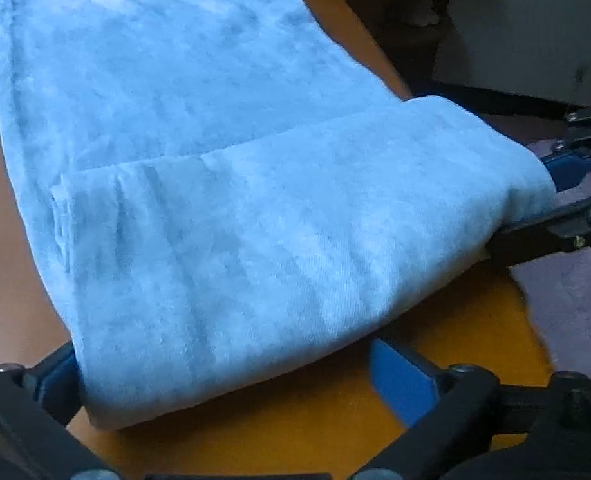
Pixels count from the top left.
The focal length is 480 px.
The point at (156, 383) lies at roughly 5.0 in from the camera.
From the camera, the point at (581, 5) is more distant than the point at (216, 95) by 52.2 in.
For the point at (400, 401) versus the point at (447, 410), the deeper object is the point at (400, 401).
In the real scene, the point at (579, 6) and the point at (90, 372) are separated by 87.4 in, point to point.
